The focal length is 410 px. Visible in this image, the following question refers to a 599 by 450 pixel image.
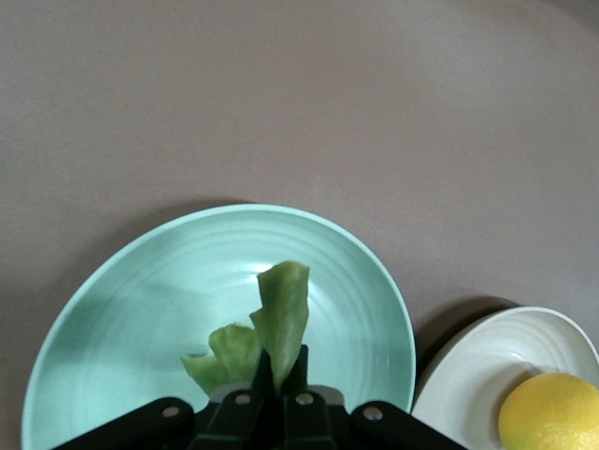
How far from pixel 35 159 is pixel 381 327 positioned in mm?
200

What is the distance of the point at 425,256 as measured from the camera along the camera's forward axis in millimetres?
274

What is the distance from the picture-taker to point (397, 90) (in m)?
0.258

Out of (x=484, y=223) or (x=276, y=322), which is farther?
(x=484, y=223)

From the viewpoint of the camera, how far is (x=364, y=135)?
0.827 feet

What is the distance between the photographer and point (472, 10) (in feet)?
0.907

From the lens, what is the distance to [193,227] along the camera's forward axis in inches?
7.73

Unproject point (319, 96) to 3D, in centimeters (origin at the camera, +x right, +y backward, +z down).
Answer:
(1.2, -24.0, -7.5)

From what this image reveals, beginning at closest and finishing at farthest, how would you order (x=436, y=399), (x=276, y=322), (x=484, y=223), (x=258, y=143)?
(x=276, y=322), (x=258, y=143), (x=436, y=399), (x=484, y=223)

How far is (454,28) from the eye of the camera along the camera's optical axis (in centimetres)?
27.2

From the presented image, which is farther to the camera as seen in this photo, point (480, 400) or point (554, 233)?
point (554, 233)

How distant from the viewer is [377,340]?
0.809 ft

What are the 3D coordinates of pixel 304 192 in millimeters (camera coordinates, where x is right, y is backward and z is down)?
(3, -239, -19)

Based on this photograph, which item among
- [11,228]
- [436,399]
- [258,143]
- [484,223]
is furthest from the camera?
[484,223]

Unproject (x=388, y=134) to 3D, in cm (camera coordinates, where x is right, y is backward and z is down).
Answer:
(5.6, -25.8, -5.7)

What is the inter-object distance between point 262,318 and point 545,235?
0.891 feet

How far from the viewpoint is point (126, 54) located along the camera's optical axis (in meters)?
0.202

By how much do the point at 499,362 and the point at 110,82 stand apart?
30.3 cm

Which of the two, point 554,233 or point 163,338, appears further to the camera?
point 554,233

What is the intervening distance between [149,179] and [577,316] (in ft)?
1.132

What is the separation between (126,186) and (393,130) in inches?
6.30

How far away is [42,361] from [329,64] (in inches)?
8.16

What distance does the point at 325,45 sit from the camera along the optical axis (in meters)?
0.239
